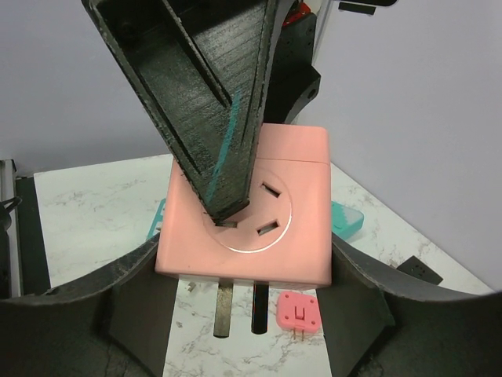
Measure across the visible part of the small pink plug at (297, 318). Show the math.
Physical span: about 6.2 cm
Edge pixels: (294, 337), (302, 294)
Span in pixels = sqrt((302 - 294)^2 + (337 - 294)^2) = 44 px
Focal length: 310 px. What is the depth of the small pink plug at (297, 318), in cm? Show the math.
Distance = focal length * physical span / span in pixels = 310 * 6.2 / 44 = 43.7 cm
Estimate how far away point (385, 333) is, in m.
0.07
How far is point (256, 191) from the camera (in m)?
0.11
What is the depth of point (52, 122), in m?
0.63
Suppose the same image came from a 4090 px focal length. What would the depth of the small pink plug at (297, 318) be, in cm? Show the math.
Distance = focal length * physical span / span in pixels = 4090 * 6.2 / 44 = 576.3 cm
